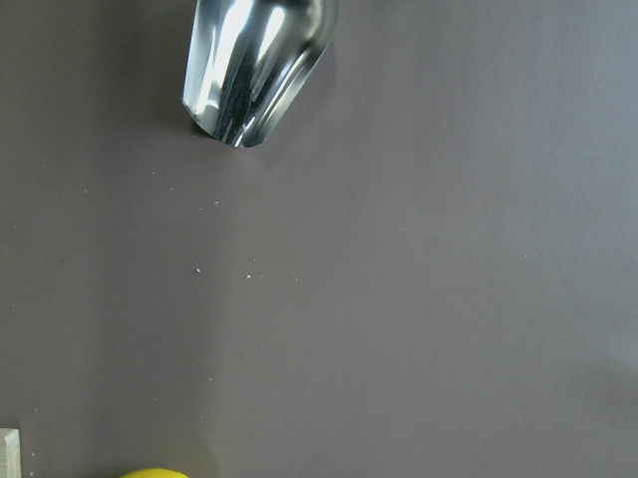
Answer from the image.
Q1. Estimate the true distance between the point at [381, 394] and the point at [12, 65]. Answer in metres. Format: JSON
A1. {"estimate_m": 0.386}

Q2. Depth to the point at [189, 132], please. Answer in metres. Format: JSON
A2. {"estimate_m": 0.358}

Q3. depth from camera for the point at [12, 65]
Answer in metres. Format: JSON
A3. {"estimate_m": 0.353}

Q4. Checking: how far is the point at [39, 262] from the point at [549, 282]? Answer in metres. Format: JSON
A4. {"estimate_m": 0.404}

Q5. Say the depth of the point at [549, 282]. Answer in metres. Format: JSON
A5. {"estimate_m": 0.369}

